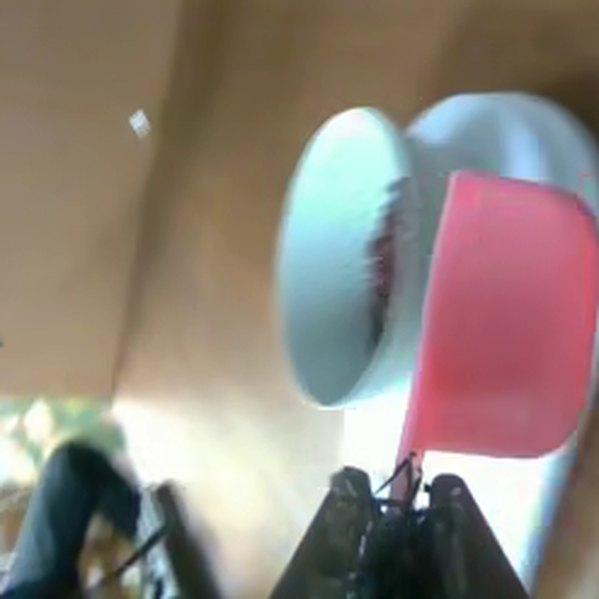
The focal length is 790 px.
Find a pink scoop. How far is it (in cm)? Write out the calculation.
Location: (493, 314)
Endpoints: (489, 455), (535, 184)
Size in pixels = √((535 − 489)² + (455 − 184)²) = 275 px
Actual size ≈ 4.2 cm
Depth = focal length × actual size ÷ size in pixels = 790 × 4.2 ÷ 275 = 12.1 cm
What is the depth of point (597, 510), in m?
0.295
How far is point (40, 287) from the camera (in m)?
1.056
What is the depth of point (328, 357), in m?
0.346
